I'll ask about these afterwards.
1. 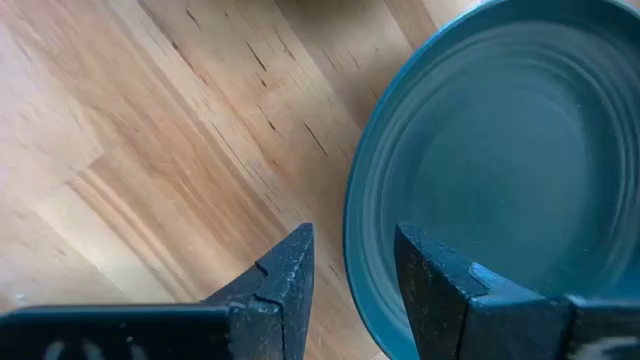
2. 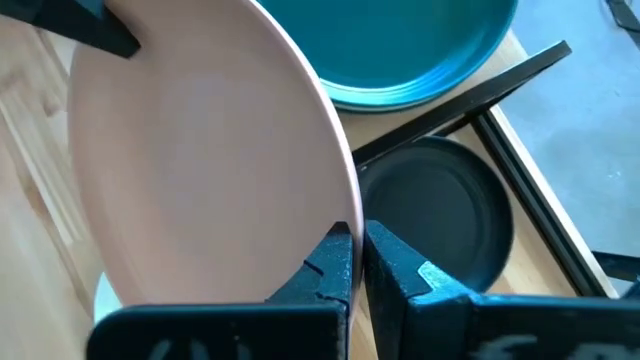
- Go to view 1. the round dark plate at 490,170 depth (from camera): 17.7 cm.
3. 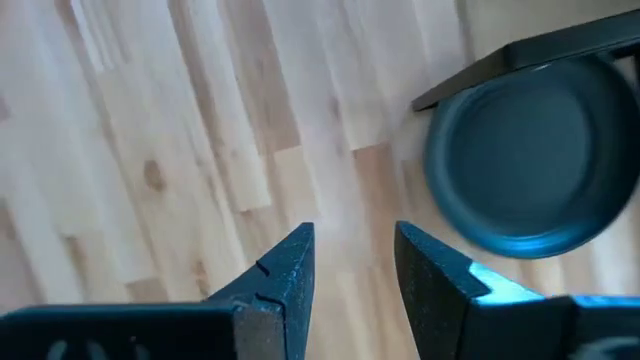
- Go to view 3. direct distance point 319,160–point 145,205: 18.2 cm.
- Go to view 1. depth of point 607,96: 17.2 cm.
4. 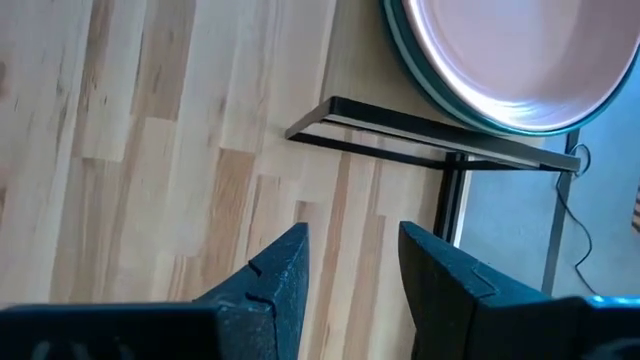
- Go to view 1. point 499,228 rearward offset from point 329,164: 2.5 cm.
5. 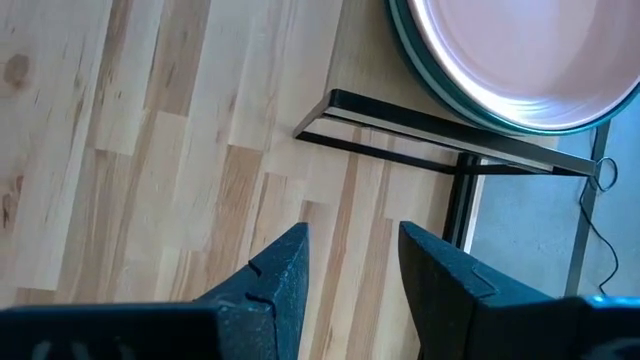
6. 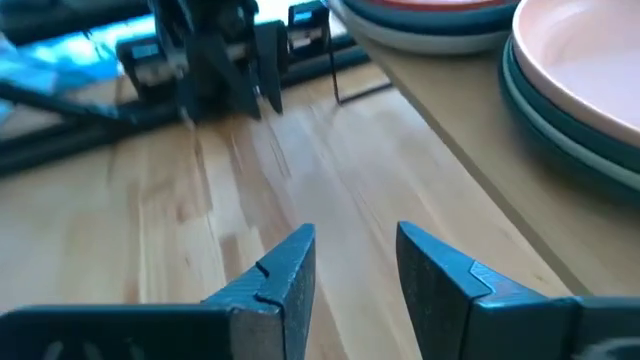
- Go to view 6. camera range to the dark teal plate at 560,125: 15.4 cm.
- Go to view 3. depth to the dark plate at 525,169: 31.3 cm.
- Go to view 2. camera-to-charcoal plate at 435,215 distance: 38.6 cm.
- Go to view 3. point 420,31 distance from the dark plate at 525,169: 16.7 cm.
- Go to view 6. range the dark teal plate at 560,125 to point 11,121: 72.6 cm.
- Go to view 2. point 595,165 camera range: 128.5 cm.
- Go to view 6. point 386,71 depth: 27.8 cm.
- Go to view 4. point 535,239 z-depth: 157.6 cm.
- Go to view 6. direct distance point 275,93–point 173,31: 18.0 cm.
